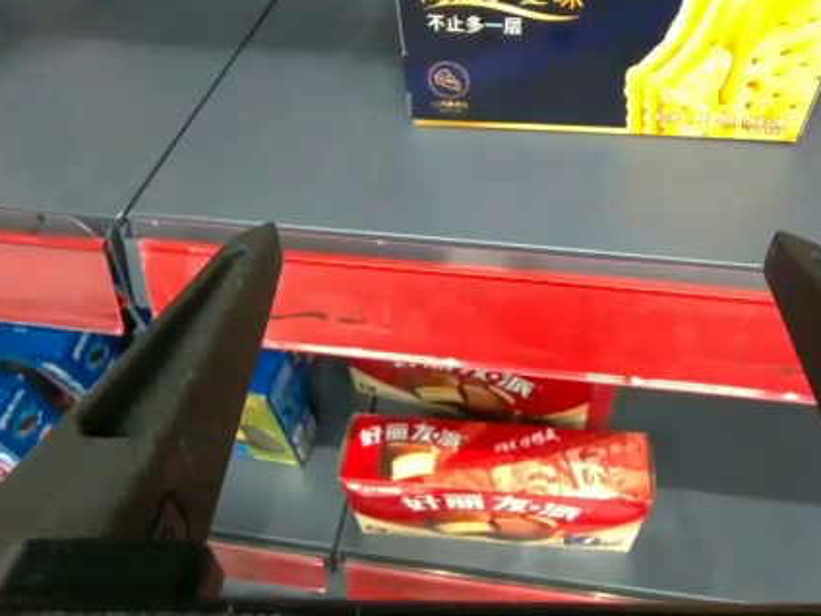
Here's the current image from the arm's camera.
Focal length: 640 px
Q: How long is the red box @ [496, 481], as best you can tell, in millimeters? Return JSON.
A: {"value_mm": 246}
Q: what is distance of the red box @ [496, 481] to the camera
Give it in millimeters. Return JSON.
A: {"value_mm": 497}
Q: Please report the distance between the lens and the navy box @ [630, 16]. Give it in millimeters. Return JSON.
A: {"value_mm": 227}
